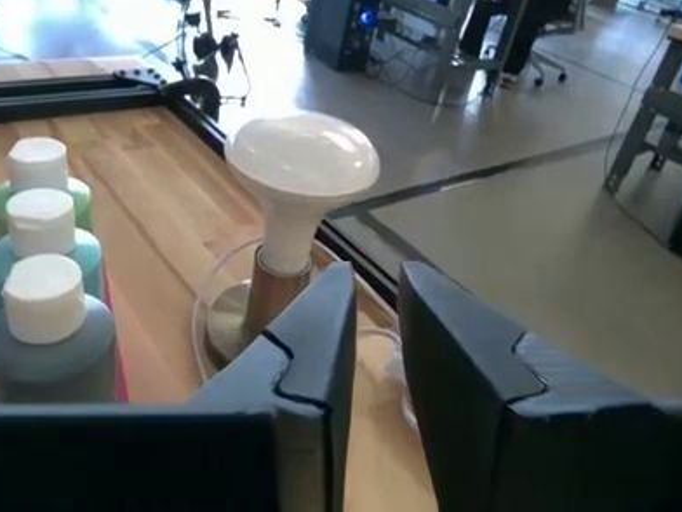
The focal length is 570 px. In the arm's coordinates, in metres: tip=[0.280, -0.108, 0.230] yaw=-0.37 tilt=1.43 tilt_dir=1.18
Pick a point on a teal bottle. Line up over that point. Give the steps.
Teal bottle: at (46, 234)
Going straight down, the gripper lands: below the picture
Error right in the picture ~ -0.122 m
Error up in the picture ~ 0.113 m
Picture right, in the arm's axes = (cos(yaw), sin(yaw)) = (cos(-0.37), sin(-0.37)) = (0.932, -0.362)
Picture up, in the arm's axes = (-sin(yaw), cos(yaw)) = (0.362, 0.932)
Move = error right * picture right + error up * picture up = -0.122 * (0.932, -0.362) + 0.113 * (0.362, 0.932) = (-0.073, 0.149) m
Goal = tip + move = (0.280, -0.108) + (-0.073, 0.149) = (0.207, 0.041) m
Length of the move = sqrt((-0.073)**2 + 0.149**2) = 0.166 m
Already lined up (within 0.02 m)? 0.166 >= 0.02, so no
